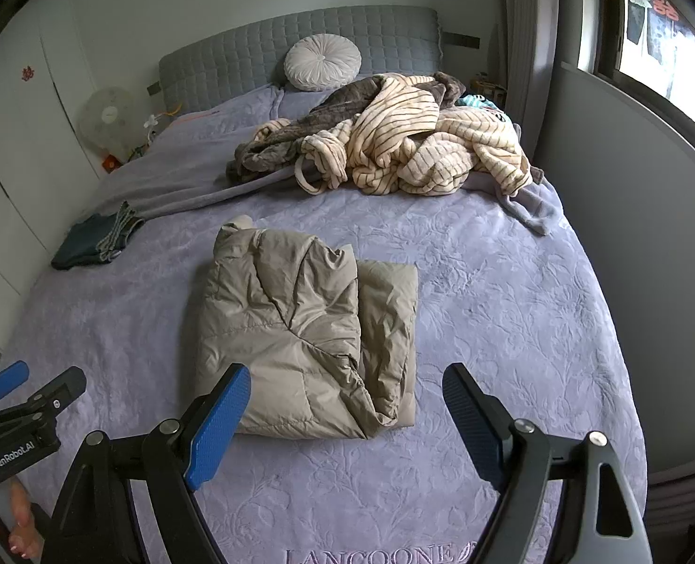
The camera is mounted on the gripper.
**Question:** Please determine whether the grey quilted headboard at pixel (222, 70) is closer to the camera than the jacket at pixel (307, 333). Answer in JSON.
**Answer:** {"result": false}

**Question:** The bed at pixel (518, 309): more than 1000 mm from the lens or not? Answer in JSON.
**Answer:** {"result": false}

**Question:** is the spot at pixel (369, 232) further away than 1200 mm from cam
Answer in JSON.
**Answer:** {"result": false}

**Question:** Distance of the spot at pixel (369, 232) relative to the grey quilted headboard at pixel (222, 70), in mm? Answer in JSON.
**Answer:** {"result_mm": 1481}

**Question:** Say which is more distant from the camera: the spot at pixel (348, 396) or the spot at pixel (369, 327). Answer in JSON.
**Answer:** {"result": "spot at pixel (369, 327)"}

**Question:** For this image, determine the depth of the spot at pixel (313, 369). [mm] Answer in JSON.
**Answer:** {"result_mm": 312}

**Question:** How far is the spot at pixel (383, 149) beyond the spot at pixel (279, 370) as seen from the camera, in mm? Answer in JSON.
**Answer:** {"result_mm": 268}

